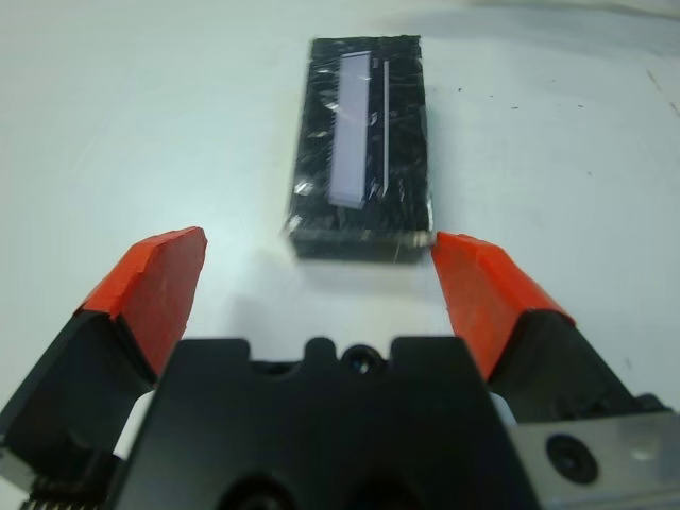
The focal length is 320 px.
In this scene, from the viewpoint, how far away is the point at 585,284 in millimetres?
132

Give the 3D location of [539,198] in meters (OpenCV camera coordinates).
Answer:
(0.105, -0.033, 0.152)

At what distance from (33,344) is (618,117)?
12.70 inches

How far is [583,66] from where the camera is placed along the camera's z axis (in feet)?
0.621

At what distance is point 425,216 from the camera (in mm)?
126

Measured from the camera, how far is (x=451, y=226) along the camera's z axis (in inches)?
5.94

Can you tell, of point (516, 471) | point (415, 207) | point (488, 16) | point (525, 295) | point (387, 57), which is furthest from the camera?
point (488, 16)

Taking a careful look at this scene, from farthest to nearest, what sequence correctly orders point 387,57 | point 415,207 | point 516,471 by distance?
point 387,57 > point 415,207 > point 516,471

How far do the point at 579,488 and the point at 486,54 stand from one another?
242 millimetres

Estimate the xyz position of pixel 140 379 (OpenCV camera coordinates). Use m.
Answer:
(-0.047, 0.030, 0.084)

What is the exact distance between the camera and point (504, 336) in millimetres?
78

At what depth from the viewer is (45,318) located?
0.157 m

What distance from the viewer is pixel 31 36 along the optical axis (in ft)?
0.985

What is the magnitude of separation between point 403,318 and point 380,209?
0.046 meters

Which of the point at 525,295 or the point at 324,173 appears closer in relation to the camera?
the point at 525,295

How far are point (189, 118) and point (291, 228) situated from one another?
0.135 metres

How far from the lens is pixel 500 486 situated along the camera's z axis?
4.1 centimetres

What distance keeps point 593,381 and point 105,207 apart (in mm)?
222

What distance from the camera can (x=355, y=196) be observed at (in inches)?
5.30

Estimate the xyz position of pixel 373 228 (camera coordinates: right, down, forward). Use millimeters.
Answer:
(21, -15, 127)

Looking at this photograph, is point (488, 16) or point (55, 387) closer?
point (55, 387)
